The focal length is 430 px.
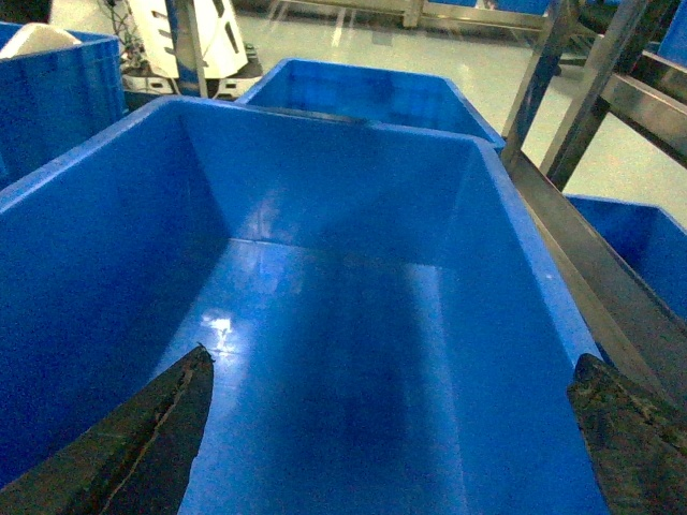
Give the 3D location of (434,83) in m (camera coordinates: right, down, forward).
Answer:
(0.151, -0.348, 0.805)

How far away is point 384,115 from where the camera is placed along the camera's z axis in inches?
33.25

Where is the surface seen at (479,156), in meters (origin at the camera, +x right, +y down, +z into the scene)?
(0.125, -0.111, 0.427)

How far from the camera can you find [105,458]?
6.4cm

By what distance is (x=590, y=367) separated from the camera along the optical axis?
94 mm

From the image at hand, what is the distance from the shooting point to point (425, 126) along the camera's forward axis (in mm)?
846

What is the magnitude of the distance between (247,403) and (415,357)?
0.533 feet

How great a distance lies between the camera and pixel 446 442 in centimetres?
34.4

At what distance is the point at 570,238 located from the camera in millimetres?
652

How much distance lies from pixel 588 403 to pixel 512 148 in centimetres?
84.9

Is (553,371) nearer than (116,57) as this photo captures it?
Yes

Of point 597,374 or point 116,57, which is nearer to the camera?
point 597,374

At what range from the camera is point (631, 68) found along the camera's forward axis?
70.3 centimetres

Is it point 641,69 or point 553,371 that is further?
point 641,69

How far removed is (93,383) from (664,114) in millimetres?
748

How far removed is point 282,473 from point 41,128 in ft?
2.082

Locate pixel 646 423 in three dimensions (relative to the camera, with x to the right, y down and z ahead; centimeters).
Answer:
(5.2, 2.8, 7.7)

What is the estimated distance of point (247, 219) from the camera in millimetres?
524

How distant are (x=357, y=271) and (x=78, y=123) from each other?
0.571 metres

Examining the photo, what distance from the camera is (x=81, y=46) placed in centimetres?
69.1

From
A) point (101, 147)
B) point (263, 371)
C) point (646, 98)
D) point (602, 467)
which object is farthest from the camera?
point (646, 98)

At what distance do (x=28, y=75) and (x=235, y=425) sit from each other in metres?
0.593

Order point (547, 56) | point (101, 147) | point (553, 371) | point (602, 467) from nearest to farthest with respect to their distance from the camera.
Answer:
point (602, 467), point (553, 371), point (101, 147), point (547, 56)
